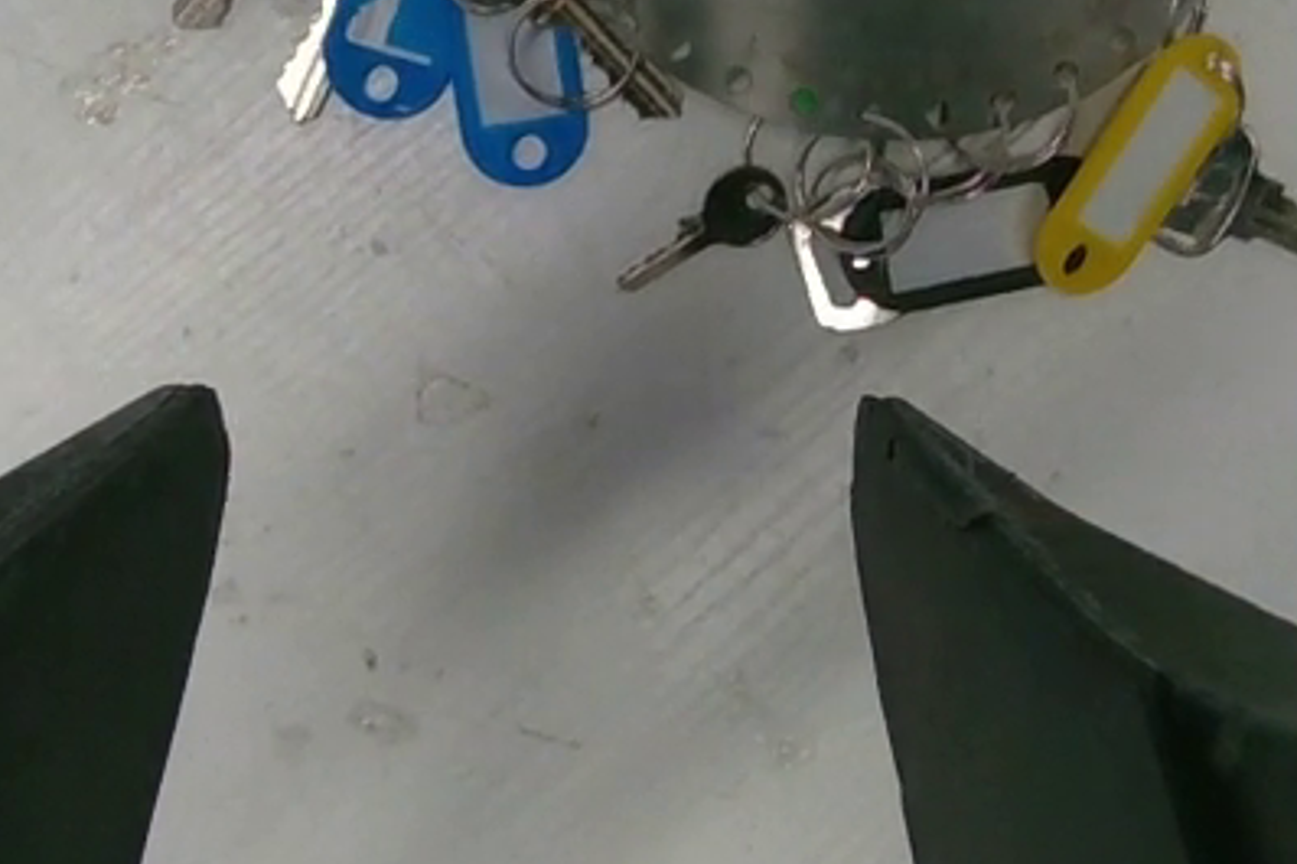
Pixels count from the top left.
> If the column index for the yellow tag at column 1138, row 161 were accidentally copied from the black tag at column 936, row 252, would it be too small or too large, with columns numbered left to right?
Too small
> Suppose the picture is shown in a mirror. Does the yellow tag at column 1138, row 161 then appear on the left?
Yes
